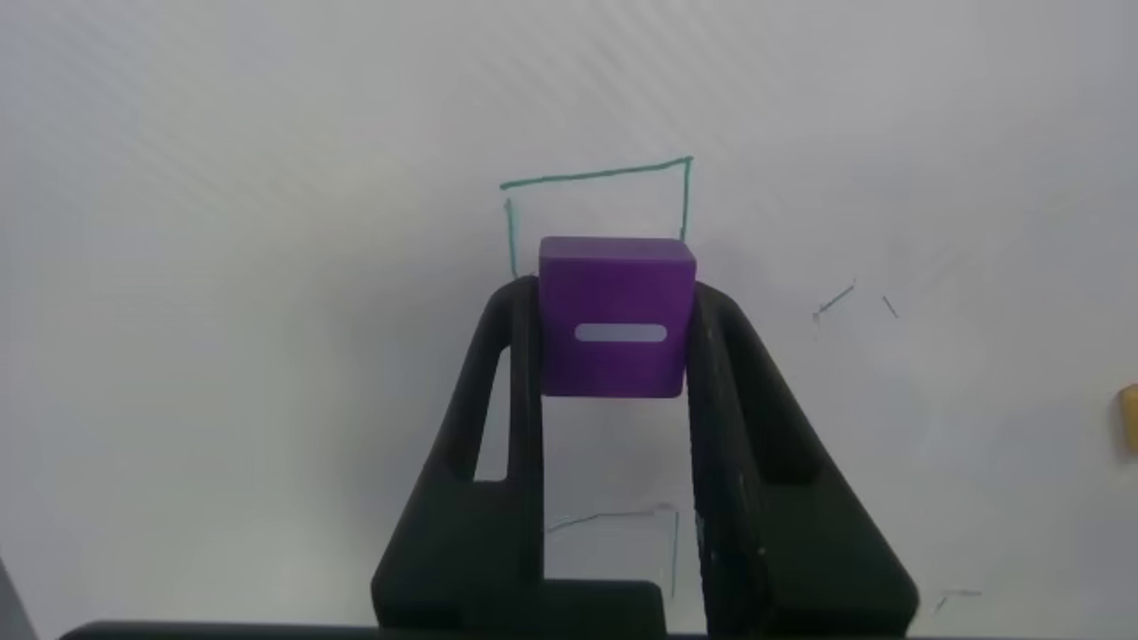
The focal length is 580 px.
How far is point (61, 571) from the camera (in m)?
0.18
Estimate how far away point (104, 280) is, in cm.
14.2
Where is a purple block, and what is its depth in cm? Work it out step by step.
Position in the image: (614, 281)
Edges: (614, 395), (617, 238)
Span in pixels = sqrt((617 - 614)^2 + (395 - 238)^2) = 157 px
True span ≈ 3.2 cm
Depth = focal length * true span / span in pixels = 580 * 3.2 / 157 = 11.8 cm
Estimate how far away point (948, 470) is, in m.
0.19
